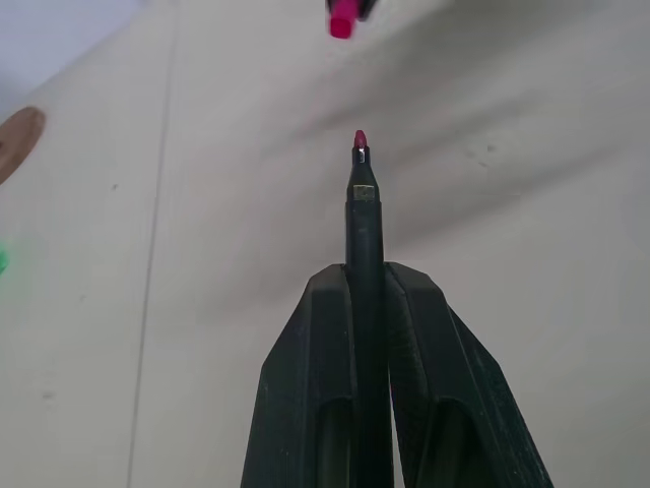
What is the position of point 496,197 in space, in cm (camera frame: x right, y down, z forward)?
(7.5, -2.1, 17.6)

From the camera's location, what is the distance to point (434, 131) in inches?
8.17

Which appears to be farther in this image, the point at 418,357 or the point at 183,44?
the point at 183,44

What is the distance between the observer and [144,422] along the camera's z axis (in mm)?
219

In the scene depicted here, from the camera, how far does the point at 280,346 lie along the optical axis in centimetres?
6.9

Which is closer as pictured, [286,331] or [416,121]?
[286,331]

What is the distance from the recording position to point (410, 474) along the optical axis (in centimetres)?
6.7

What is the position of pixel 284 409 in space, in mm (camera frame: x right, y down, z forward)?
(-6, 24, 59)

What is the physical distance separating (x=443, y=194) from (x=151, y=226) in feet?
0.705

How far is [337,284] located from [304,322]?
0.013 metres

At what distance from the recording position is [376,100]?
23.9 centimetres

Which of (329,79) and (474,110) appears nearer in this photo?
(474,110)

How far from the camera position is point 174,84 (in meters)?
0.388

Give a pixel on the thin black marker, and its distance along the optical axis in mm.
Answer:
(364,234), 96 mm

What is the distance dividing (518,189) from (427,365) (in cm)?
13.6

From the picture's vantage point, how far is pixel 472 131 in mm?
197

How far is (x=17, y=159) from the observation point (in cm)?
48.7

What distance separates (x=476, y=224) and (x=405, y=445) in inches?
4.98
